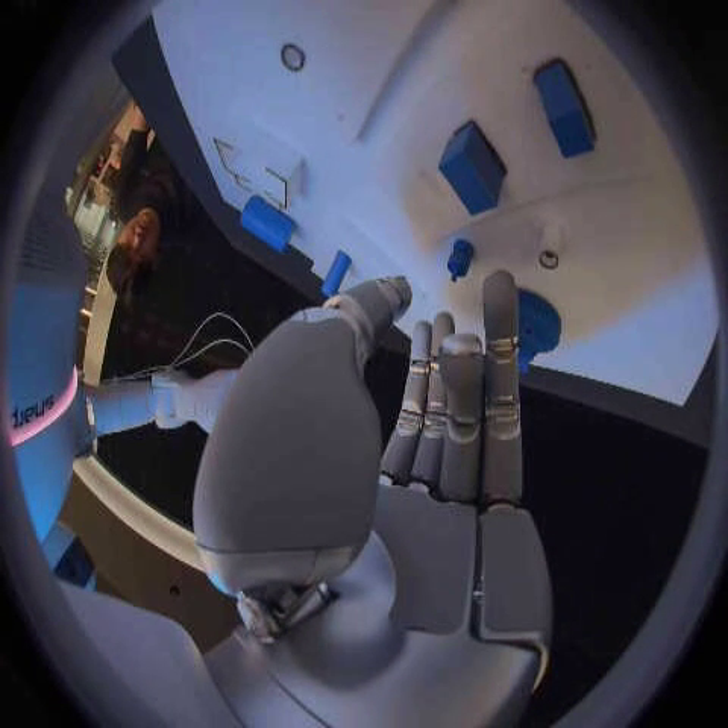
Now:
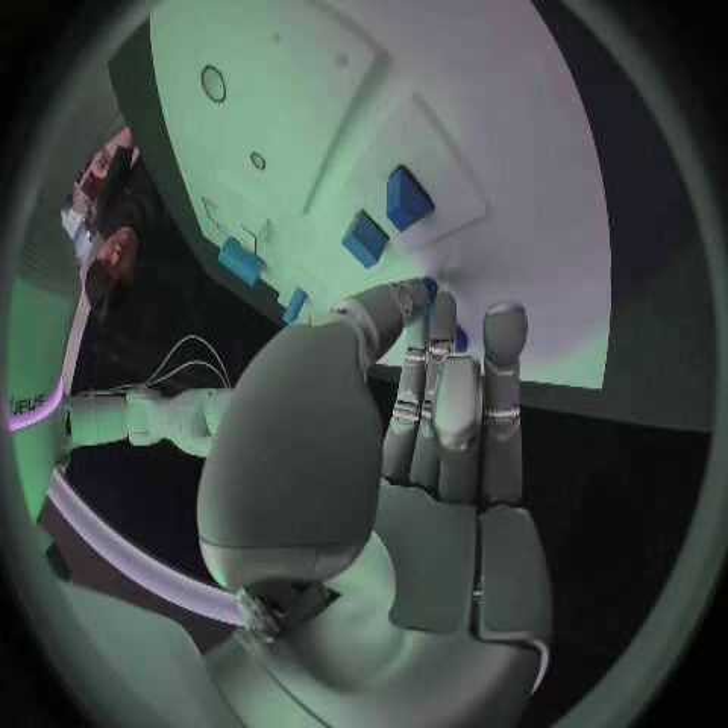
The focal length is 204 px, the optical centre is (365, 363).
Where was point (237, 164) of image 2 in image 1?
[260, 74]
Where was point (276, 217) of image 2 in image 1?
[315, 154]
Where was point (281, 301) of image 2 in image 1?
[316, 270]
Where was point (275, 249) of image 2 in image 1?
[311, 203]
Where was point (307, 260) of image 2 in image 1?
[356, 213]
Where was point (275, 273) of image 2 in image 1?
[309, 236]
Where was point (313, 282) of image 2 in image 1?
[360, 244]
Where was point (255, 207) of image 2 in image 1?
[285, 141]
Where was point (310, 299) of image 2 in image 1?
[354, 266]
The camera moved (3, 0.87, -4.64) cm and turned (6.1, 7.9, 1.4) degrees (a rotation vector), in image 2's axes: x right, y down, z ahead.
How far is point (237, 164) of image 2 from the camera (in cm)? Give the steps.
In image 1: (260, 74)
Lens distortion: too large to triangulate
Depth by eye ~ 10.3 cm
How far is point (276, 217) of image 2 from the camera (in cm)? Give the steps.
In image 1: (315, 154)
Lens distortion: too large to triangulate
Depth by eye ~ 14.9 cm
